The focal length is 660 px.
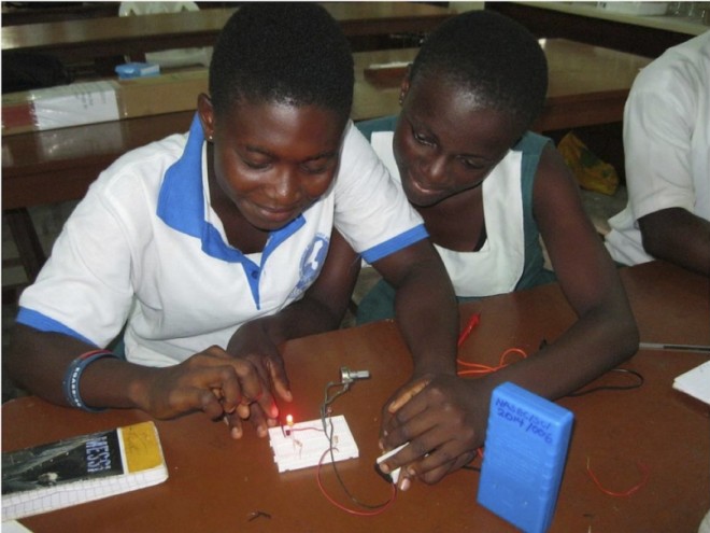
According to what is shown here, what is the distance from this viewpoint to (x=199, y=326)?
4.15ft

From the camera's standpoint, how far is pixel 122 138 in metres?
2.10

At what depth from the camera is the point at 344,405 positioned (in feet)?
3.27

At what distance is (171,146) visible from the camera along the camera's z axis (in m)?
1.15

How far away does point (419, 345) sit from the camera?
111cm

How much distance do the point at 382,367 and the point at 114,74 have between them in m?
3.10

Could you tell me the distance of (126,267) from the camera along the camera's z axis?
105 centimetres

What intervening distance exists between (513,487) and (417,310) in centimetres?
46

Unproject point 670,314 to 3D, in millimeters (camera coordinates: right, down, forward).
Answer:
(599, 92, 1258)

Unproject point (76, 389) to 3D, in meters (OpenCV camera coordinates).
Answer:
(-0.40, 0.17, 0.94)

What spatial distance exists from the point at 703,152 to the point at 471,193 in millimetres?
620

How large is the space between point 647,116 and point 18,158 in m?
1.72

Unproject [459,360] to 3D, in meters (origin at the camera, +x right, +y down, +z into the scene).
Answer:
(0.18, 0.16, 1.12)

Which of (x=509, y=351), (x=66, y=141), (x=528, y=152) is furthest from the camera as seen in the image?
(x=66, y=141)

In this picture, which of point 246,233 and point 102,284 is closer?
point 102,284

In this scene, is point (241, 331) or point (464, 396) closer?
point (464, 396)

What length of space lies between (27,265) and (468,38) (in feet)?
6.83

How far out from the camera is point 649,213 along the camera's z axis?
1.58m

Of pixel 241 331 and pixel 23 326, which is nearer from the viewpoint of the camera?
pixel 23 326

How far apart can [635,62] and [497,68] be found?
218 centimetres

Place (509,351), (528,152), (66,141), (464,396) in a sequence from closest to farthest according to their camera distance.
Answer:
1. (464,396)
2. (509,351)
3. (528,152)
4. (66,141)

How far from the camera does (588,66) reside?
9.78 ft

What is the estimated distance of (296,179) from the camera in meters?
1.00
